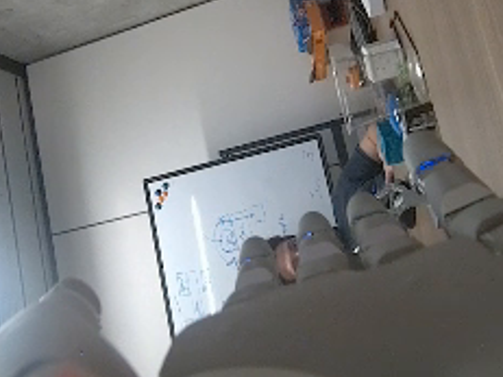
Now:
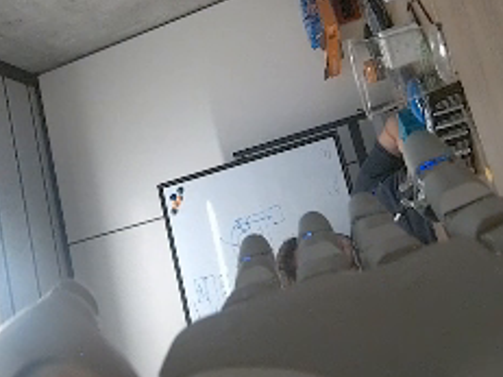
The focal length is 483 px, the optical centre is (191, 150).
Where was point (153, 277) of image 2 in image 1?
[135, 271]
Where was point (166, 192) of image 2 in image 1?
[151, 187]
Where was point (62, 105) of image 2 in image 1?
[49, 96]
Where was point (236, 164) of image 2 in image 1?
[221, 162]
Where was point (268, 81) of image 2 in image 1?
[255, 82]
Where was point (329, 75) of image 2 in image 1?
[315, 78]
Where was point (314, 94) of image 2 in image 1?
[299, 97]
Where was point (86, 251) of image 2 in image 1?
[69, 243]
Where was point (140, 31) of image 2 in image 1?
[130, 26]
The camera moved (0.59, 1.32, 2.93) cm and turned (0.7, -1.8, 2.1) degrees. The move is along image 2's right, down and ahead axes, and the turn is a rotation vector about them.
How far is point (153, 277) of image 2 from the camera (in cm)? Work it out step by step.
Same point in image 1: (135, 271)
Lens distortion: small, but non-square pixels can throw off triangulation
Depth ≈ 233.7 cm
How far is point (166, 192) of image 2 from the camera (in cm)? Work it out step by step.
Same point in image 1: (151, 187)
Lens distortion: small
Corrected for the turn = (151, 187) rotated by (-0.7, 1.8, -2.1) degrees = (168, 194)
Parallax in x = 168 - 166 = 2 px, too small to triangulate
Depth ≈ 210.0 cm
